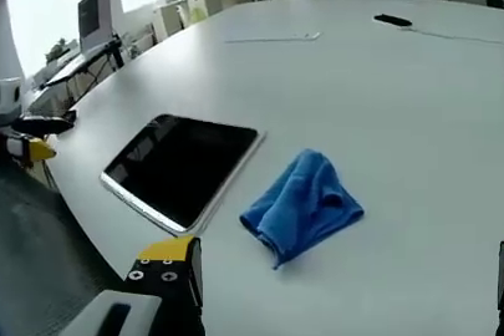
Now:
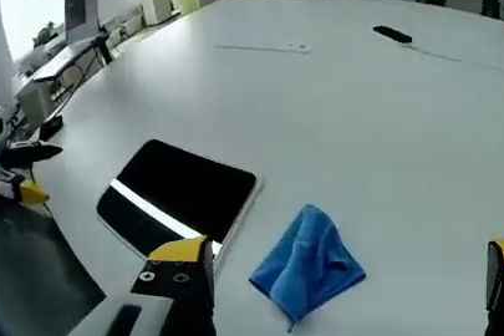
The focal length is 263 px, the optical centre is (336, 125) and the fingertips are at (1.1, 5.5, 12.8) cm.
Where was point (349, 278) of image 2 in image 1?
[345, 215]
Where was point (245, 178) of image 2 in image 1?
[246, 133]
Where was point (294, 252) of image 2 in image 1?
[287, 185]
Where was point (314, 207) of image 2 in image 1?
[312, 150]
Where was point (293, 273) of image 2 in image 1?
[284, 203]
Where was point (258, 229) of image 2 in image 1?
[255, 174]
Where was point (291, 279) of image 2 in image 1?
[282, 209]
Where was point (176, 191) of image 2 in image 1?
[180, 150]
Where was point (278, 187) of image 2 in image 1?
[280, 139]
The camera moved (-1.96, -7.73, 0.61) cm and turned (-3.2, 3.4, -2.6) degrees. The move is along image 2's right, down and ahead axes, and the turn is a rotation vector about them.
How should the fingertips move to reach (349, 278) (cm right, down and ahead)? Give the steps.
Same point in image 1: (345, 215)
Lens distortion: too large to triangulate
Estimated depth ≈ 21.3 cm
Right of the camera ≈ 1.1 cm
Down from the camera ≈ 14.1 cm
From the fingertips = (right, down, depth) − fingertips = (1.1, 14.1, 21.3) − (1.1, 5.5, 12.8) = (0.0, 8.6, 8.5) cm
Is that point where the fingertips would close? no
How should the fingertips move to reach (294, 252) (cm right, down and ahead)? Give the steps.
Same point in image 1: (287, 185)
Lens distortion: too large to triangulate
Estimated depth ≈ 21.5 cm
Right of the camera ≈ -3.8 cm
Down from the camera ≈ 11.5 cm
From the fingertips = (right, down, depth) − fingertips = (-3.8, 11.5, 21.5) − (1.1, 5.5, 12.8) = (-4.9, 6.0, 8.7) cm
Is that point where the fingertips would close? no
